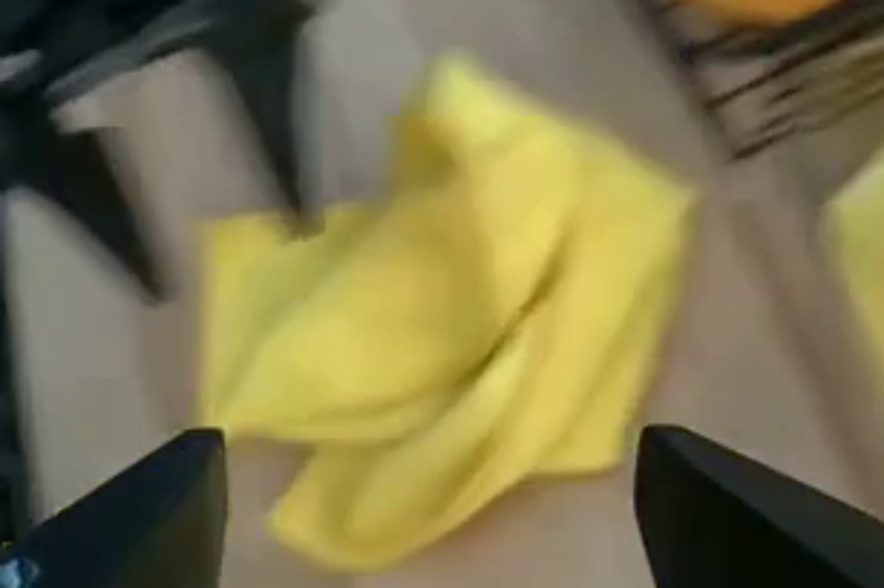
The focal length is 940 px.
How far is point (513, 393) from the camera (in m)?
0.32
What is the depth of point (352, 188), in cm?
41.4
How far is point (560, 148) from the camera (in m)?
0.34
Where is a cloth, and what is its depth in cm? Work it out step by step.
Position in the image: (433, 338)
Edge pixels: (280, 440), (658, 172)
Apparent span = √((658 − 280)² + (440 − 172)²) = 463 px
Actual span ≈ 17.5 cm
Depth = focal length × actual span / apparent span = 940 × 17.5 / 463 = 35.5 cm
